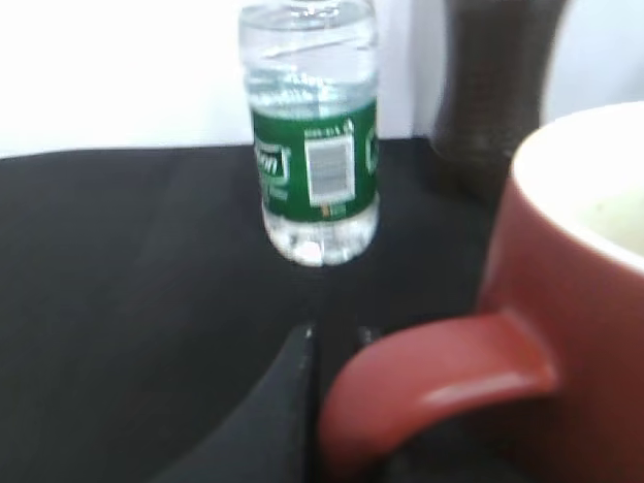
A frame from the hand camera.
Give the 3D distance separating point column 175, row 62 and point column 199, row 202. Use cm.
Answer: Between point column 175, row 62 and point column 199, row 202, the distance is 10.2 centimetres.
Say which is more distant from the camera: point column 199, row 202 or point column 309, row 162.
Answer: Depth comparison of point column 199, row 202 and point column 309, row 162: the farther is point column 199, row 202.
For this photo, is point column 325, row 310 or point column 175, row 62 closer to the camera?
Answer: Between point column 175, row 62 and point column 325, row 310, the nearer to the camera turns out to be point column 325, row 310.
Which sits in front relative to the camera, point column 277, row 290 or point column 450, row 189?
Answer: Looking at point column 277, row 290 and point column 450, row 189, what sits nearer the lens is point column 277, row 290.
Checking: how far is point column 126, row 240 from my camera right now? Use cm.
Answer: From the viewpoint of this photo, point column 126, row 240 is 27.3 centimetres away.
